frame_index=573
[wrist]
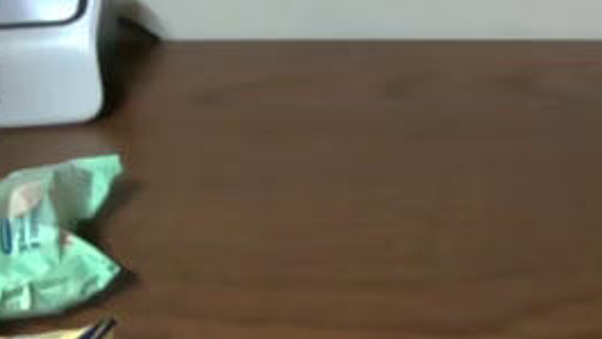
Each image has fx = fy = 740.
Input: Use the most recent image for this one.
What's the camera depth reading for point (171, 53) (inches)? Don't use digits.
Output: Twenty-four inches.
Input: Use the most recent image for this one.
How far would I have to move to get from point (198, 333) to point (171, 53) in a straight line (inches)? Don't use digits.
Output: Twelve inches.
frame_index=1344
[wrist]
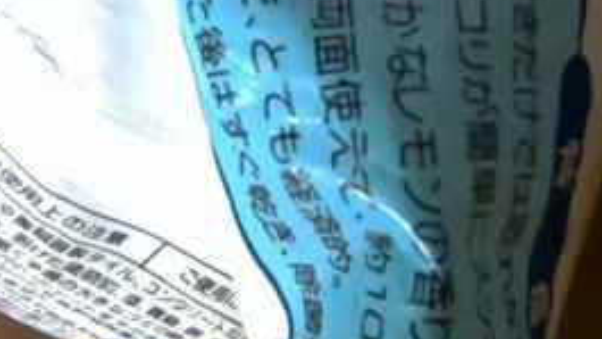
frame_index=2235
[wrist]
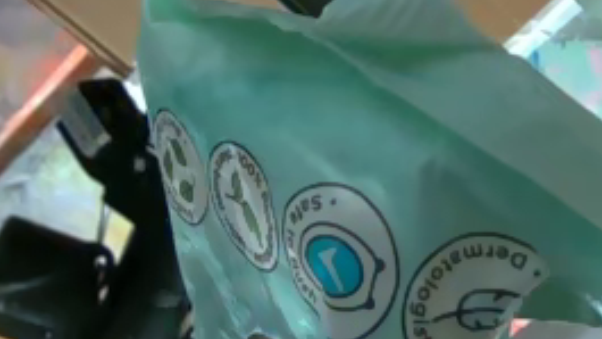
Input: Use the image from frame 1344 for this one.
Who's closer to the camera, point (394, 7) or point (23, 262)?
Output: Point (394, 7).
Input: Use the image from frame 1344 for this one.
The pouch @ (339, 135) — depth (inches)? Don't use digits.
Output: Three inches.
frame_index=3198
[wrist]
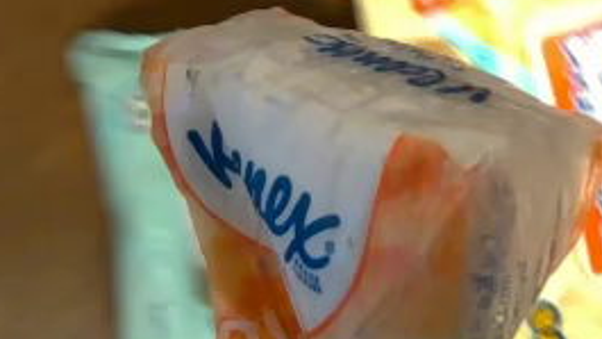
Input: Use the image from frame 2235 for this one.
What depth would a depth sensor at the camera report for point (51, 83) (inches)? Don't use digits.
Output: Forty-one inches.
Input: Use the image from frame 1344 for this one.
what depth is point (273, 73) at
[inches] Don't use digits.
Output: Three inches.
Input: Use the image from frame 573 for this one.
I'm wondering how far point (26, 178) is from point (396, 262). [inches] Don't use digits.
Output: Seven inches.
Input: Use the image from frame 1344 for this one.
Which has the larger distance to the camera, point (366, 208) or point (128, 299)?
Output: Point (128, 299).
